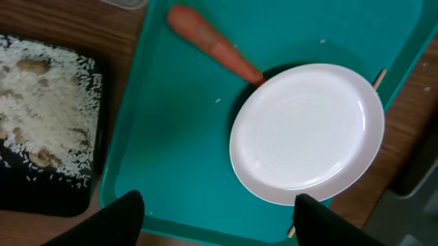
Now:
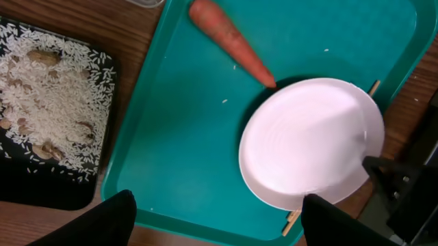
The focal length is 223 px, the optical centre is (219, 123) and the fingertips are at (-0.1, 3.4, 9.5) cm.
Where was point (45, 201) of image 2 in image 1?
[43, 208]
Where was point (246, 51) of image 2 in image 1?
[228, 53]
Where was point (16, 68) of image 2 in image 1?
[7, 79]
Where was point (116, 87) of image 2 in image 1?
[107, 92]
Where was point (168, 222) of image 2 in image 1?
[168, 226]
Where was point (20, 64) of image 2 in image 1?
[10, 74]
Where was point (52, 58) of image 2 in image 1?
[41, 66]
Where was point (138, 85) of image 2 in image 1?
[127, 91]
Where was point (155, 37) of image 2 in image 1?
[139, 45]
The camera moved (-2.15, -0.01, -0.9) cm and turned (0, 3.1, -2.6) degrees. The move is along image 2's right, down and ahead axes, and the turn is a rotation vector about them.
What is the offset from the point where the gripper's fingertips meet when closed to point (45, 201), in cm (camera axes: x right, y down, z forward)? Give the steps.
Match in image 1: (43, 208)
Lens distortion: small
With the camera's turn undone = (43, 208) rotated by (0, -3.1, 2.6) degrees = (19, 203)
Disparity in x = 19 - 45 = -26 px
Pixels from centre = 19 - 219 = -200 px
Depth = (focal length * move right - pixels from centre * move ahead) / disparity = (223 * (-2.15) - (-200) * (-0.9)) / (-26) = (-479.45 - 180) / (-26) = -659.45 / (-26) = 25.4 cm
Right of the camera ~ -20.2 cm
Down from the camera ~ 9.0 cm
Offset = (right, down, depth) - fingertips = (-20.2, 9.0, 25.4) - (-0.1, 3.4, 9.5) = (-20.1, 5.6, 15.9) cm
Between the fingers? no
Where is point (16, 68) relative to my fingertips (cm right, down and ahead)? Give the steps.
Match in image 1: (7, 79)
Lens distortion: small
With the camera's turn undone = (7, 79) rotated by (0, -3.1, 2.6) degrees = (-15, 66)
Disparity in x = -15 - 16 = -31 px
Pixels from centre = -15 - 219 = -234 px
Depth = (focal length * move right - pixels from centre * move ahead) / disparity = (223 * (-2.15) - (-234) * (-0.9)) / (-31) = (-479.45 - 210.6) / (-31) = -690.05 / (-31) = 22.3 cm
Right of the camera ~ -20.6 cm
Down from the camera ~ -5.6 cm
Offset = (right, down, depth) - fingertips = (-20.6, -5.6, 22.3) - (-0.1, 3.4, 9.5) = (-20.5, -9.0, 12.8) cm
Between the fingers? no
